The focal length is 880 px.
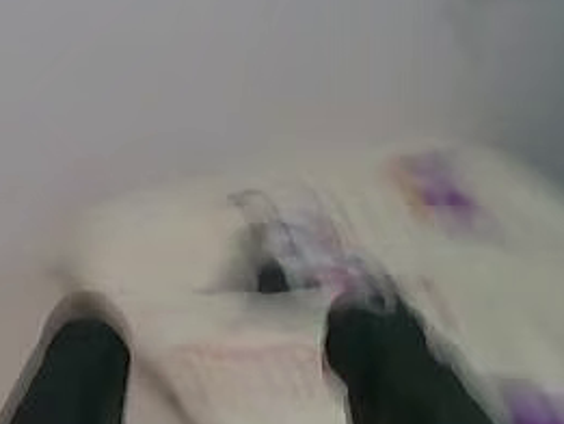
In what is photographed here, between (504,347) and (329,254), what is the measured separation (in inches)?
7.94

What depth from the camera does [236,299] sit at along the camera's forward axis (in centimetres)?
87.5

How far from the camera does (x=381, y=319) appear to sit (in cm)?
10.4

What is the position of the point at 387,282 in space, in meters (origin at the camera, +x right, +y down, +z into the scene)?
(0.107, 0.073, 0.942)

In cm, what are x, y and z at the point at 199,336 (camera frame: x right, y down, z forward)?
(-7.8, 11.6, 82.0)

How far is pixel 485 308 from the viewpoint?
93.2 centimetres

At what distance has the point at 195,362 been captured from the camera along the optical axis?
0.795 meters

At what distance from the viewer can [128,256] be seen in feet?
2.986

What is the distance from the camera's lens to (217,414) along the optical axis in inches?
29.37

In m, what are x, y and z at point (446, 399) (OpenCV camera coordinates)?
(0.015, 0.018, 0.086)

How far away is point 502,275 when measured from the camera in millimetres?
993

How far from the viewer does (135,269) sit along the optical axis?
2.947 feet

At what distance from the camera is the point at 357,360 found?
0.331 ft
